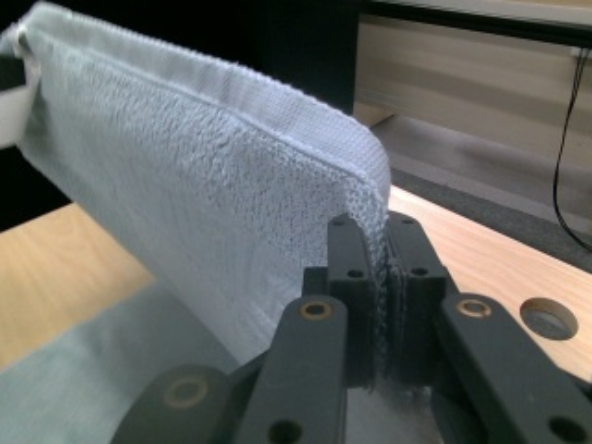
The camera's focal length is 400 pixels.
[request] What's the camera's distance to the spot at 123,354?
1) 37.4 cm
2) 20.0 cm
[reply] 1
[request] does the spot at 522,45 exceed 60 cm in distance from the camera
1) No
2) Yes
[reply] 2
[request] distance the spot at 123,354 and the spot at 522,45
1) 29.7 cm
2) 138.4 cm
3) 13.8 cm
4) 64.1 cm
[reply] 2
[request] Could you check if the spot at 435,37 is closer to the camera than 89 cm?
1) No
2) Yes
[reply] 1
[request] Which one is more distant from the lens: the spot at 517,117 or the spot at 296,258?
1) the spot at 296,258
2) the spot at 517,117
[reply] 2
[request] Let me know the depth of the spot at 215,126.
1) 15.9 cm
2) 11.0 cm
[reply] 1
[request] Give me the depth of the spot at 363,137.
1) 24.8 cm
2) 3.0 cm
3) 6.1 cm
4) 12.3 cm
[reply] 4
